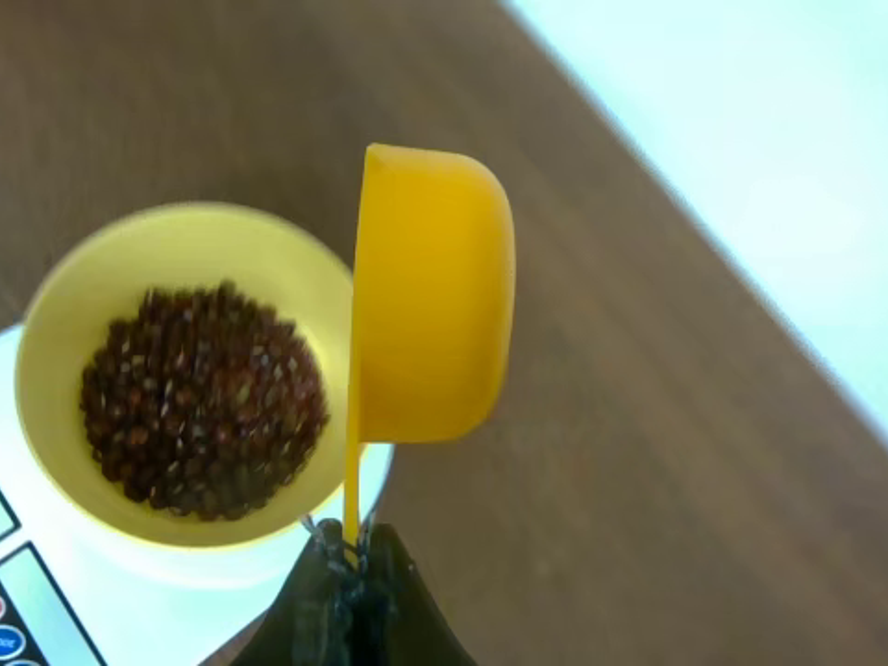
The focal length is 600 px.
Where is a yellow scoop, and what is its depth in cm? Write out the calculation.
Pixel: (435, 256)
Endpoints: (352, 343), (506, 350)
Apparent size = sqrt((506 - 352)^2 + (350 - 343)^2) = 154 px
Physical size: about 2.9 cm
Depth = focal length * physical size / apparent size = 600 * 2.9 / 154 = 11.3 cm
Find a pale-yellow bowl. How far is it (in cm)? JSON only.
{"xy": [189, 243], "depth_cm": 22.9}
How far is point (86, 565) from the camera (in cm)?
22.2
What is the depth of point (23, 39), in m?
0.325
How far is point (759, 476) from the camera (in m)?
0.347
